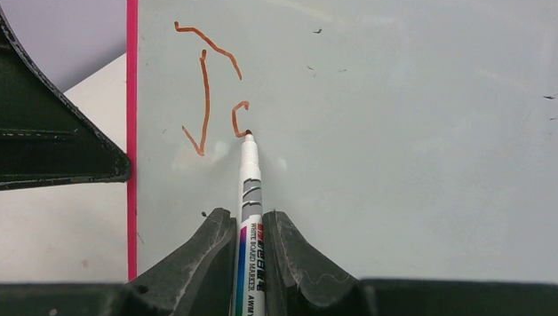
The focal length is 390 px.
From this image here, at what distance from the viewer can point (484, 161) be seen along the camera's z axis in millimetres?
187

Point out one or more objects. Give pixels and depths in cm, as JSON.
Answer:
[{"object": "white board marker", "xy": [247, 191], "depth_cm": 15.2}]

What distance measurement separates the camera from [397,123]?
0.621ft

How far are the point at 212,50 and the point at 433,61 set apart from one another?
4.14 inches

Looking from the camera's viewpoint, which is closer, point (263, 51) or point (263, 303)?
point (263, 303)

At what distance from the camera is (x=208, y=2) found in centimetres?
19.1

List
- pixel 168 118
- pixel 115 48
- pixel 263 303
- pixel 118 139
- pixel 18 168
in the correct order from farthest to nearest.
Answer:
pixel 115 48, pixel 118 139, pixel 168 118, pixel 18 168, pixel 263 303

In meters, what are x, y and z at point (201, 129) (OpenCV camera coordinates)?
(-0.042, -0.016, 0.208)

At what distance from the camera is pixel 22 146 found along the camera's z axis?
0.176 metres

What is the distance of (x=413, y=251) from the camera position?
0.205m

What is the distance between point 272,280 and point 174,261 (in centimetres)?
2.9

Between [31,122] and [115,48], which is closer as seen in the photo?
[31,122]

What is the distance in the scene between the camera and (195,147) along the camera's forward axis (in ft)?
0.692

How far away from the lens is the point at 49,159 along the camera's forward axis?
0.608 ft

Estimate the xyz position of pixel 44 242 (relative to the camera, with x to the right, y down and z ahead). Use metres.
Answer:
(-0.229, 0.083, 0.359)

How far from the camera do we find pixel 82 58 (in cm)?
52.7

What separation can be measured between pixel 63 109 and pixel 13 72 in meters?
0.027

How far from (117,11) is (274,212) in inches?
20.57
